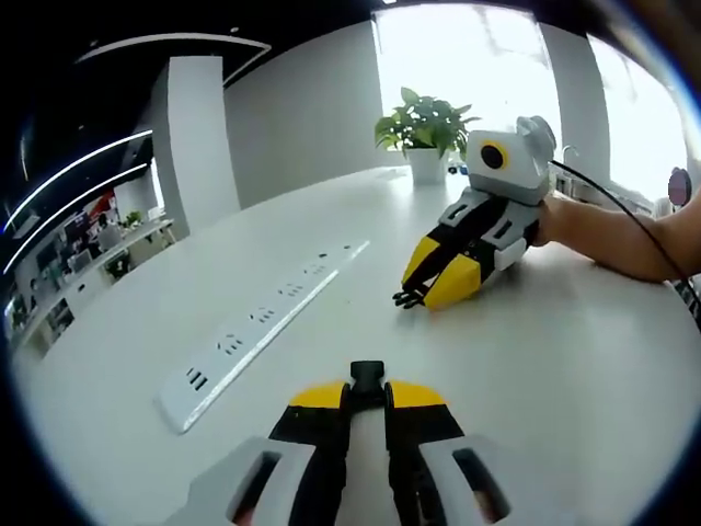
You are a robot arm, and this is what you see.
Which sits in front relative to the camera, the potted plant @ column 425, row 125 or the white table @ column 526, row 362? The white table is closest.
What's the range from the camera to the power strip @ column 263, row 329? 18.4 centimetres or so.
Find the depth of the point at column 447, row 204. I'd estimate 47.9 centimetres.
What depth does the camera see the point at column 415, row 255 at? 19.5 centimetres or so.
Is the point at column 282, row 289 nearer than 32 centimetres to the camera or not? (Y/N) Y
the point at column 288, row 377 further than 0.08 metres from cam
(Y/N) Y
